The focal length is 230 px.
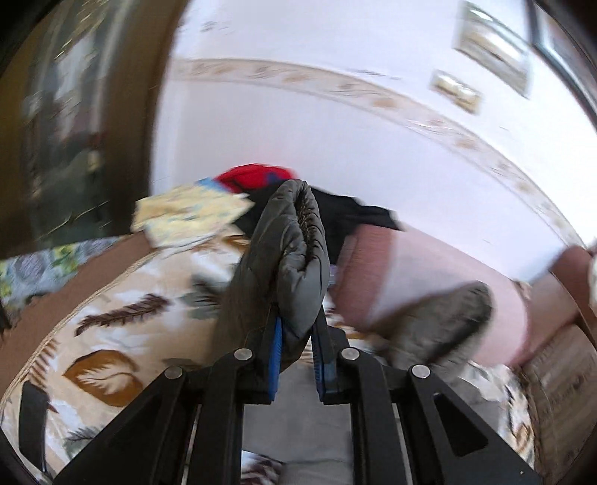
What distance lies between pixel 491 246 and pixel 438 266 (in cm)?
35.3

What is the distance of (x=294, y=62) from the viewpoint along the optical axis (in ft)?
1.827

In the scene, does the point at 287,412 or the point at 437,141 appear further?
the point at 437,141

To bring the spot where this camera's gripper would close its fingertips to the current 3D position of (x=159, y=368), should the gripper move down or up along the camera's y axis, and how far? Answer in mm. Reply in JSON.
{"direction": "down", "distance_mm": 167}

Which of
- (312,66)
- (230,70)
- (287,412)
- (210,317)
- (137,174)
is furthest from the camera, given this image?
(137,174)

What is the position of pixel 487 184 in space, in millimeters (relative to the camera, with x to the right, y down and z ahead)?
(639, -220, 549)

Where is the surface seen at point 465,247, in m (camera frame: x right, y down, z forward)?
(0.608, -0.008, 0.669)

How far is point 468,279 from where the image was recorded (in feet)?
1.738

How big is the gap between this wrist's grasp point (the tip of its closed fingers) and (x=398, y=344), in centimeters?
38.0

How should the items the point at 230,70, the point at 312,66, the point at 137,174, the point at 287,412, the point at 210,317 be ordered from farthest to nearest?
the point at 137,174
the point at 230,70
the point at 312,66
the point at 210,317
the point at 287,412

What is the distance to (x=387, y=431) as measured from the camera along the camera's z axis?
0.042 metres

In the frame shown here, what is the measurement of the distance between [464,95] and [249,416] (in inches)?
37.36

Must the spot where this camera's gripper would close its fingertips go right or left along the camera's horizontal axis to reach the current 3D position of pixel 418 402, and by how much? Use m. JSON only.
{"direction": "right", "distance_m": 0.037}

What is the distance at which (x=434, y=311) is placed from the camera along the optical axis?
39.0 cm

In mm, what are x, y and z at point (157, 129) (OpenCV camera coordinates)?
(-569, -493, 715)

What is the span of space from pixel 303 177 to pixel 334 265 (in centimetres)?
32.2

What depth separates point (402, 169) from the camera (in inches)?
24.87

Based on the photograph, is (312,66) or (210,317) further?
(312,66)

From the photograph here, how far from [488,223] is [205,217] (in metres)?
0.926

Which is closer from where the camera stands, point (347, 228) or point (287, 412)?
point (287, 412)

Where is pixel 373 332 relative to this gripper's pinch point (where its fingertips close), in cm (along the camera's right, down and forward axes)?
(19.3, 17.5, 40.3)

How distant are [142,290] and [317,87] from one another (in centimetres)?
73.8

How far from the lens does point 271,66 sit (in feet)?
1.907

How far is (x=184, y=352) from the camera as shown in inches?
13.83

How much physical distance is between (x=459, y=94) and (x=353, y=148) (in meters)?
0.418

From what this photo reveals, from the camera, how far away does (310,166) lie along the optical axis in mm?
711

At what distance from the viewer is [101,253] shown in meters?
0.430
